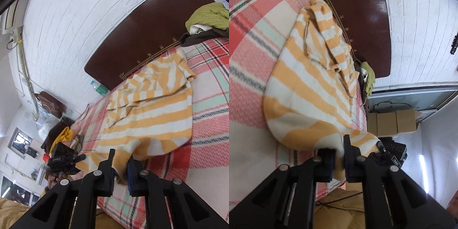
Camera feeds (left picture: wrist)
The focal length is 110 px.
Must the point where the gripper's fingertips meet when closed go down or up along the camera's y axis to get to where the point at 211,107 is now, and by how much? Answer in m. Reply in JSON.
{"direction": "up", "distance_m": 0.063}

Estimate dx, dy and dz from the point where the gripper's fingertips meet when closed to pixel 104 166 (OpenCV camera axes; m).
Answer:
(-0.017, 0.000, -0.038)

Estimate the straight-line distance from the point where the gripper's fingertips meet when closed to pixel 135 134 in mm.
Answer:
167

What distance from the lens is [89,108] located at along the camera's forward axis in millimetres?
1063

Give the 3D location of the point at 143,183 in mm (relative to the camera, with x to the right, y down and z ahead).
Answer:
(21, 50, 66)

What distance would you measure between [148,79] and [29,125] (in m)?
2.95

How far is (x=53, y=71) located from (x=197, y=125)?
108.2cm

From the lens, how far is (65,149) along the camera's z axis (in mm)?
383

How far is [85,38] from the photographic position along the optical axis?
0.52 meters

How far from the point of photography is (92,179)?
0.07 metres

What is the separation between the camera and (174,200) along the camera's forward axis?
45mm

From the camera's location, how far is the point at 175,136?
0.595 ft

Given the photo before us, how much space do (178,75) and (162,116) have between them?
0.12 m

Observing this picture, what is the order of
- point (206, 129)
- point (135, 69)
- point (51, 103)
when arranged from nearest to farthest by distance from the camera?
point (206, 129)
point (135, 69)
point (51, 103)

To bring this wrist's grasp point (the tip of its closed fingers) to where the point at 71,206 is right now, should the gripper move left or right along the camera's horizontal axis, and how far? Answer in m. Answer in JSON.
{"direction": "left", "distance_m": 0.038}

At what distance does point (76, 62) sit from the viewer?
27.69 inches

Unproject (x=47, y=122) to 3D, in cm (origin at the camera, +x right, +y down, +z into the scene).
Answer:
(-101.3, 11.1, 143.4)

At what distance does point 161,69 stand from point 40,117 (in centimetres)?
243.9

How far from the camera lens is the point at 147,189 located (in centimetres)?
5.9

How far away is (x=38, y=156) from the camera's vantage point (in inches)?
81.30

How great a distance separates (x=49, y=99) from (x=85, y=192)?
4.431ft

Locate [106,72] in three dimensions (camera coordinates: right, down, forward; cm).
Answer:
(-5.3, -27.3, 67.5)

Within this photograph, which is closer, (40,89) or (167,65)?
(167,65)

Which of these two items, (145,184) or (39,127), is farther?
(39,127)

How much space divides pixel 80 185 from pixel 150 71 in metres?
0.41

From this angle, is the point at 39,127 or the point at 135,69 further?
the point at 39,127

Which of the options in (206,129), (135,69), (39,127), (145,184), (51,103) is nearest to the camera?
(145,184)
